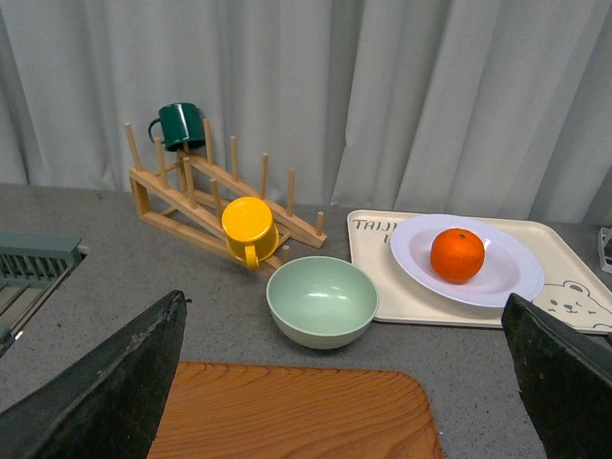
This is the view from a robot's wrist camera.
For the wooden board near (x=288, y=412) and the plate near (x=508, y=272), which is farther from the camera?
That would be the plate.
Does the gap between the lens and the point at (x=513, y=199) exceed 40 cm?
yep
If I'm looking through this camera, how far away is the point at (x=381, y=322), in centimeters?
Depth: 50.3 cm.
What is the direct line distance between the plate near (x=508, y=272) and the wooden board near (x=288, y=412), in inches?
approx 16.6 in
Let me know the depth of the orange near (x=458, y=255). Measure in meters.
About 0.529 m from the camera.
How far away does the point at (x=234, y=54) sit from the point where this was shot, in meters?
Looks like 0.629 m.
